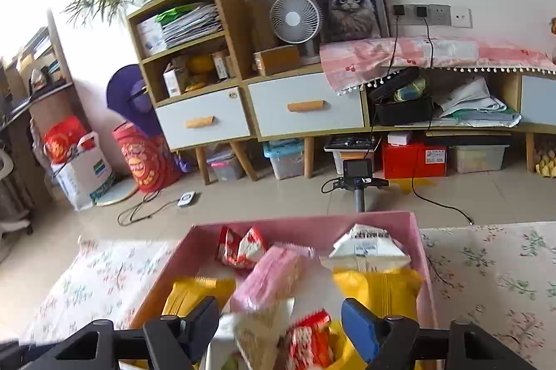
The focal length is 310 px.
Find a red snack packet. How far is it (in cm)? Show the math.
Position in the image: (308, 353)
Endpoints: (285, 349), (329, 346)
Size in the image = √((329 − 285)² + (349 − 346)²) = 44 px
True size ≈ 3.1 cm
Depth = focal length × true size ÷ size in the image = 310 × 3.1 ÷ 44 = 21.8 cm
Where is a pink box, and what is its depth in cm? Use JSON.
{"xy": [317, 233], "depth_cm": 33.1}
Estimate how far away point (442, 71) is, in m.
0.821
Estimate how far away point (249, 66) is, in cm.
97.1
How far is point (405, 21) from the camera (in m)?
0.880
